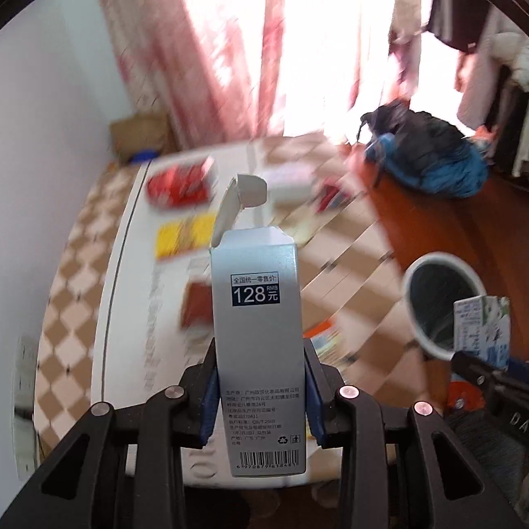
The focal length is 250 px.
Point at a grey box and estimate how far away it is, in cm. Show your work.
Location: (258, 328)
Edge pixels: (214, 328), (302, 322)
Size in pixels = √((302 - 214)² + (328 - 322)²) = 88 px
True size ≈ 3.4 cm
Depth = focal length × true size / size in pixels = 250 × 3.4 / 88 = 9.7 cm
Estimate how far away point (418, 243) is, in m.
0.832
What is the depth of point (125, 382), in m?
0.262
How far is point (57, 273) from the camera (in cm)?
36.0
